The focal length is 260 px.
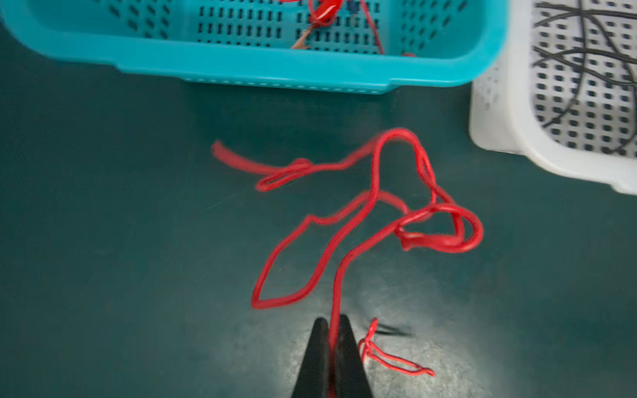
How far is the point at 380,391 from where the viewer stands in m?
0.224

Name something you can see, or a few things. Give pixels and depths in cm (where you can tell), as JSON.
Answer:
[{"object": "teal basket", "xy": [242, 67], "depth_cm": 12.9}, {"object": "mat", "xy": [84, 245], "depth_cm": 23.2}, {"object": "red cable", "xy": [336, 280]}]

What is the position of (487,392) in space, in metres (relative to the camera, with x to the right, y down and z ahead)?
(0.146, 0.156, 0.222)

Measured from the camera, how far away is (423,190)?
22.9cm

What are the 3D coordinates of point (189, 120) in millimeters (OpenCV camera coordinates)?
(-117, -67, 235)

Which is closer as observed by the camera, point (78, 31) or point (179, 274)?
point (78, 31)

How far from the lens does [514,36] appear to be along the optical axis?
0.413 ft

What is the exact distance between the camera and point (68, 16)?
0.497 ft

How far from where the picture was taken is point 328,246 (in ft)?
0.749

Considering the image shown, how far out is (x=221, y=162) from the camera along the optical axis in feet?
0.764

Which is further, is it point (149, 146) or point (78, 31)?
point (149, 146)

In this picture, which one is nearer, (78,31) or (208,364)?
(78,31)

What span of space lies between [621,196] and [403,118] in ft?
0.697

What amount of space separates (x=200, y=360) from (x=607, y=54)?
44.7 cm

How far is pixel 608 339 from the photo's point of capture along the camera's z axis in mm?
223

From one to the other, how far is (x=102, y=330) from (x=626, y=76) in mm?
517

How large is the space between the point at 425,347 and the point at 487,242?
4.01 inches

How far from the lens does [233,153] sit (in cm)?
23.3
